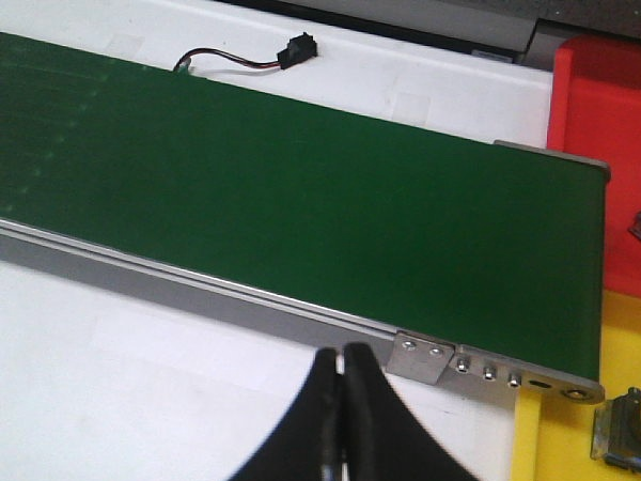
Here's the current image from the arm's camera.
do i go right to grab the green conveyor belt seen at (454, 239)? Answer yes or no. Yes.
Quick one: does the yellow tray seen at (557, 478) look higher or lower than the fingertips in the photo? In the photo, the yellow tray seen at (557, 478) appears lower than the fingertips.
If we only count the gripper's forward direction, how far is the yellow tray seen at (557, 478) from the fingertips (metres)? 0.153 metres along the approach axis.
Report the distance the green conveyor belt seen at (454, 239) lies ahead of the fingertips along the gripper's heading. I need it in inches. That'd be 8.2 inches.
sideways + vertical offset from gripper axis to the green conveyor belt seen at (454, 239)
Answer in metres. Shift 0.067 metres to the right and 0.041 metres down.
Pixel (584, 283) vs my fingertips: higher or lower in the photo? Pixel (584, 283) is higher in the photo.
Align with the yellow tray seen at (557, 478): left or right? Right, I think.
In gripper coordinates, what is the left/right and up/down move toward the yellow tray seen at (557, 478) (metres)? In gripper coordinates, pointing the fingers straight at the yellow tray seen at (557, 478) calls for a shift of 0.127 metres to the right and 0.173 metres down.
